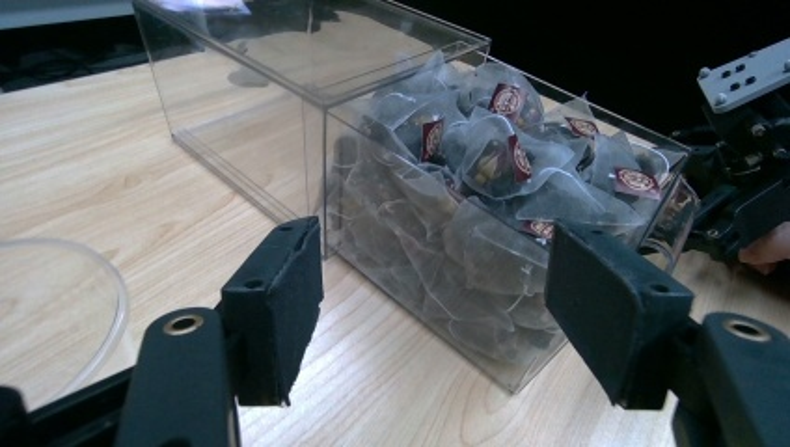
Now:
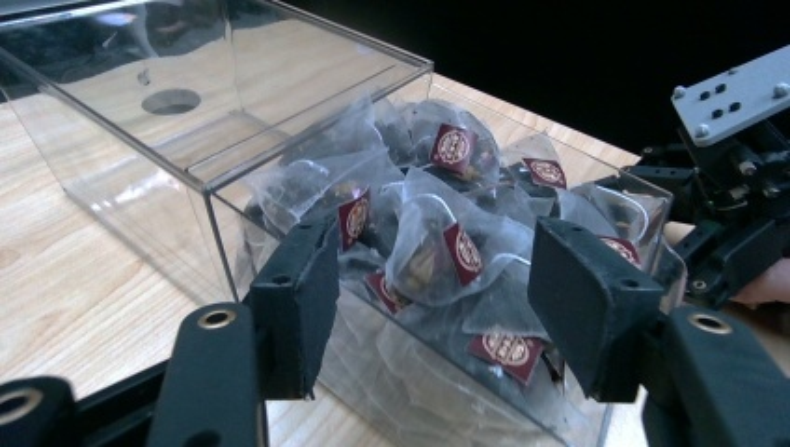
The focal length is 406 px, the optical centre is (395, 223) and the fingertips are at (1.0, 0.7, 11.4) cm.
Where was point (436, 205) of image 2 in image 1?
[500, 123]
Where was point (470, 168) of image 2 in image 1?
[520, 120]
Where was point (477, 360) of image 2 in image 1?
[527, 234]
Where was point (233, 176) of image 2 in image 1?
[344, 98]
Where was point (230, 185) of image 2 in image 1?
[341, 105]
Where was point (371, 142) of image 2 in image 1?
[443, 89]
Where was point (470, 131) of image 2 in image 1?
[522, 89]
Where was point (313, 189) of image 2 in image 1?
[402, 113]
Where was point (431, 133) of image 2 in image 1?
[487, 93]
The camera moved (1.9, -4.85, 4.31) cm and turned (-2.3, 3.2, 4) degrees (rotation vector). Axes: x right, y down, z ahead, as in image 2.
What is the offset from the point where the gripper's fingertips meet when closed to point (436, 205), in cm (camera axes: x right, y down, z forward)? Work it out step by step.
Match in image 1: (500, 123)
Lens distortion: small
Corrected for the turn = (500, 123) rotated by (2.3, -3.2, -4) degrees = (469, 101)
Parallax in y = 101 - 205 = -104 px
Pixels from centre = 101 - 223 = -122 px
Depth = (focal length × move down - pixels from centre × move ahead) / parallax = (406 × (-4.85) - (-122) × 4.31) / (-104) = (-1969.1 - (-525.82)) / (-104) = -1443.28 / (-104) = 13.9 cm
Right of the camera = (x - centre x) × depth / focal length = (436 - 395) × 13.9 / 406 = 1.4 cm
Down from the camera = (y - centre y) × depth / focal length = (205 - 223) × 13.9 / 406 = -0.6 cm
From the fingertips = (right, down, depth) - fingertips = (1.4, -0.6, 13.9) - (1.0, 0.7, 11.4) = (0.4, -1.3, 2.5) cm
Would closing now pinch that exact spot? no
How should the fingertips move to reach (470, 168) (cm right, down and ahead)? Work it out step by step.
Match in image 1: (520, 120)
Lens distortion: small
Corrected for the turn = (520, 120) rotated by (2.3, -3.2, -4) degrees = (489, 96)
Parallax in y = 96 - 168 = -72 px
Pixels from centre = 96 - 223 = -127 px
Depth = (focal length × move down - pixels from centre × move ahead) / parallax = (406 × (-4.85) - (-127) × 4.31) / (-72) = (-1969.1 - (-547.37)) / (-72) = -1421.73 / (-72) = 19.7 cm
Right of the camera = (x - centre x) × depth / focal length = (470 - 395) × 19.7 / 406 = 3.6 cm
Down from the camera = (y - centre y) × depth / focal length = (168 - 223) × 19.7 / 406 = -2.7 cm
From the fingertips = (right, down, depth) - fingertips = (3.6, -2.7, 19.7) - (1.0, 0.7, 11.4) = (2.6, -3.4, 8.3) cm
Would closing now pinch that exact spot? no
